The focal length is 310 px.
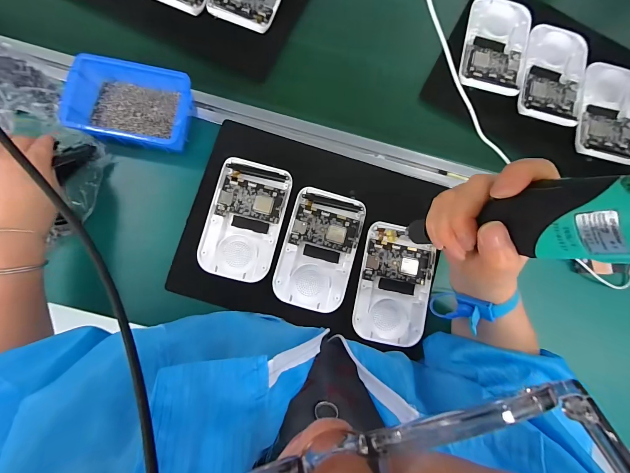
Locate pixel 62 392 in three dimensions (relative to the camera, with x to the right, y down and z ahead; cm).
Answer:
(-16.6, 10.2, 20.6)

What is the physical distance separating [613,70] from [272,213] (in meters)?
0.58

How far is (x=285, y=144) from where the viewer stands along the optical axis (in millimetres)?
538

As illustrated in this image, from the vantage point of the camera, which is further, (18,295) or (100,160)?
(100,160)

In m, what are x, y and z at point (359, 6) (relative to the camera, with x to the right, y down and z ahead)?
(0.067, -0.347, 0.472)

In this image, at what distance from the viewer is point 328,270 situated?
423mm

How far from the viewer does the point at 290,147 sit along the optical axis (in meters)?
0.54

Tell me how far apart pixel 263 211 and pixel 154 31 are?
35.8 cm

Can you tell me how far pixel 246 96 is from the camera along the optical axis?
0.56 metres

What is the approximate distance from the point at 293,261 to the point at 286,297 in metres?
0.05

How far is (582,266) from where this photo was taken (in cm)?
45.5

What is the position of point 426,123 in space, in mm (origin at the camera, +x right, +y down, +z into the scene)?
(176, -179, 495)

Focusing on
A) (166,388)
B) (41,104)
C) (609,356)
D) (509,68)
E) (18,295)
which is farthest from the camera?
(609,356)

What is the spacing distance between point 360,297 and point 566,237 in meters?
0.28

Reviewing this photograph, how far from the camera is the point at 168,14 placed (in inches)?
19.25

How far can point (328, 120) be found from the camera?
0.56 metres

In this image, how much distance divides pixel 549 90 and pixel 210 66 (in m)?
0.55

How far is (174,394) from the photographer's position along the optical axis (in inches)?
8.38

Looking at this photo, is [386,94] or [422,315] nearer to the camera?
[422,315]

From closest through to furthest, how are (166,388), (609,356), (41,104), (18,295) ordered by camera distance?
1. (166,388)
2. (18,295)
3. (41,104)
4. (609,356)

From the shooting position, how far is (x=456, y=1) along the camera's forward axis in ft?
1.69

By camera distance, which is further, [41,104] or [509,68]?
[509,68]

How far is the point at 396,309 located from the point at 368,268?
6.7 cm
